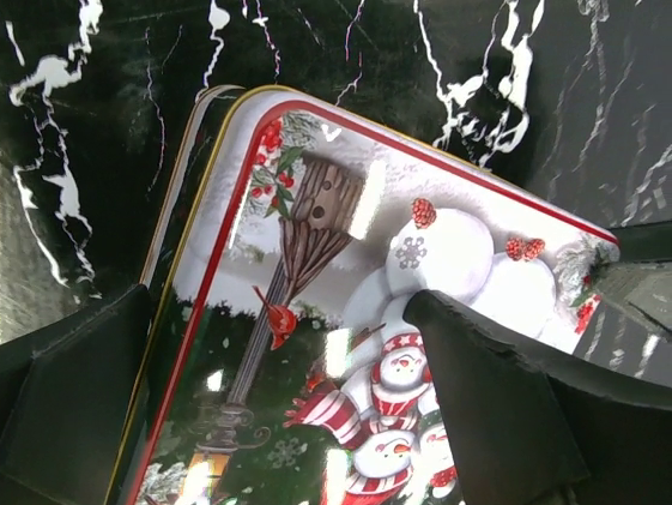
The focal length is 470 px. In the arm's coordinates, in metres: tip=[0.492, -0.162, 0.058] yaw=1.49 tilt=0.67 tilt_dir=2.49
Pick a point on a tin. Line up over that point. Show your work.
Tin: pixel (292, 412)
Going straight down, the gripper lands at: (284, 302)
Gap right in the image ≈ -0.002 m
Gap up in the image ≈ -0.031 m
Image right, in the arm's axes = (cos(yaw), sin(yaw)) = (cos(1.49), sin(1.49)) = (0.081, 0.997)
Image up, in the arm's axes = (-sin(yaw), cos(yaw)) = (-0.997, 0.081)
Move = gap right × image right + gap up × image up = -0.002 × (0.081, 0.997) + (-0.031) × (-0.997, 0.081) = (0.031, -0.005) m
New position = tip + move = (0.492, -0.162) + (0.031, -0.005) = (0.523, -0.167) m
Distance to move = √(0.031² + (-0.005)²) = 0.031 m
Lined up to begin with (within 0.02 m)? 0.031 ≥ 0.02, so no
